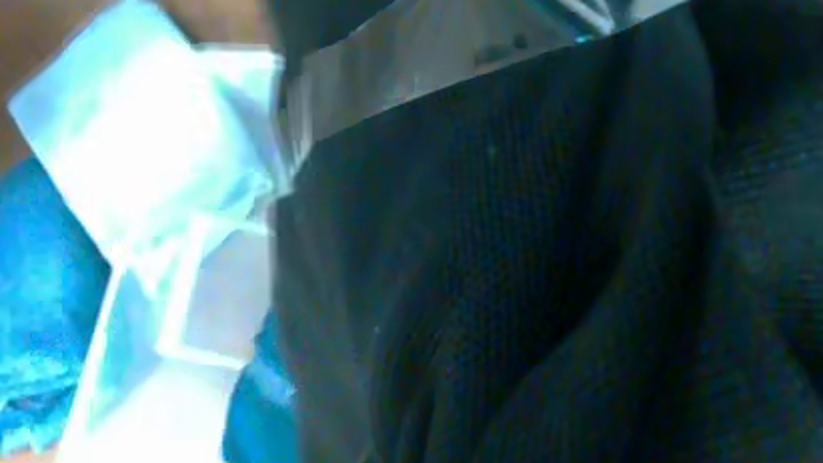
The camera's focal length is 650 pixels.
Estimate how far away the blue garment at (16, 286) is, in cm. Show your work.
True span ≈ 25.2 cm
Edge pixels: (16, 169), (16, 451)
Span in the image = 451 − 169 = 282 px
Distance = focal length × true span / span in the image = 650 × 25.2 / 282 = 58.1 cm
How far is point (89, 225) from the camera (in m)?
0.542
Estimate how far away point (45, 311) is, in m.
0.545
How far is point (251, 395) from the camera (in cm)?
37.1
